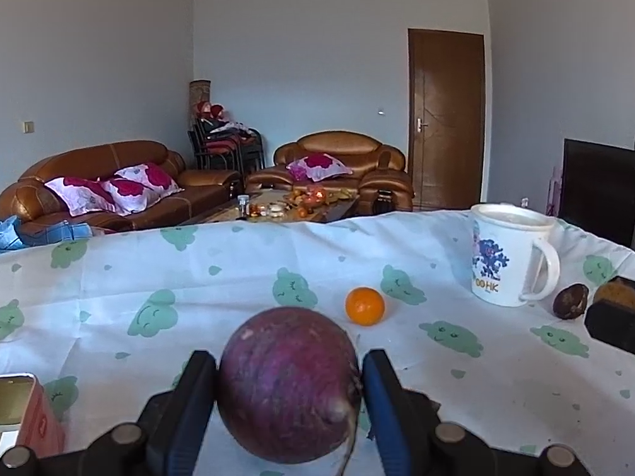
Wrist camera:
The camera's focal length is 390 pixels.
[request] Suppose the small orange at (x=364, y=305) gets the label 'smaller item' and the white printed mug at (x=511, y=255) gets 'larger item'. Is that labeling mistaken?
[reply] no
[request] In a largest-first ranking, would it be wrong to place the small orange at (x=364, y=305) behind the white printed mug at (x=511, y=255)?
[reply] no
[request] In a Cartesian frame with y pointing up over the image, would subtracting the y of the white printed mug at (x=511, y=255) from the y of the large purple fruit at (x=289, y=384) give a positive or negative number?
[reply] negative
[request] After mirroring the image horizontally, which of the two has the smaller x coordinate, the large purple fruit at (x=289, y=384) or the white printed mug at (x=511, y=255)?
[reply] the white printed mug
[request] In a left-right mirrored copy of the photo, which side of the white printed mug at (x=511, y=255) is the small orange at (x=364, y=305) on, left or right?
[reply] right
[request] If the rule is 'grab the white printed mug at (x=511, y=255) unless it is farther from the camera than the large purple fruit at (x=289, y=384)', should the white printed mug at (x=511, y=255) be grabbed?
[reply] no
